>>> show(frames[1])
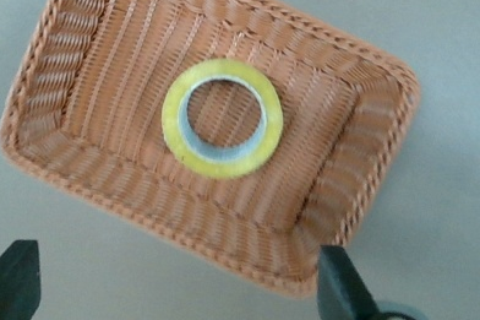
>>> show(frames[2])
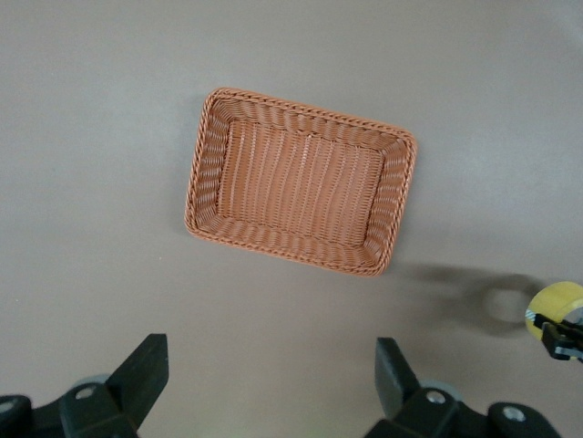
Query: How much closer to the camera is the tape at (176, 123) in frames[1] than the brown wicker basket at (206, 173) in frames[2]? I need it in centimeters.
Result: 13.9 centimetres
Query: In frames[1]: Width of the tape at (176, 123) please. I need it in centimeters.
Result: 11.3 centimetres
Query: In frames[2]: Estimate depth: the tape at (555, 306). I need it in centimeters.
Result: 49.4 centimetres
